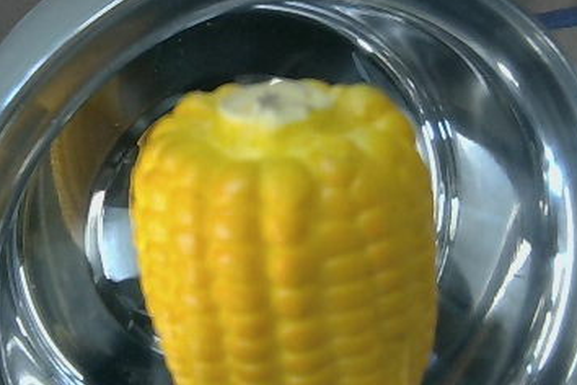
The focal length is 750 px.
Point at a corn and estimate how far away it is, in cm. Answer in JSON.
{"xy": [282, 194], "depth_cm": 10.8}
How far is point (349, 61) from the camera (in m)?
0.320
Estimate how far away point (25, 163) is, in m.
0.218
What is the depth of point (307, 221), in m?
0.109
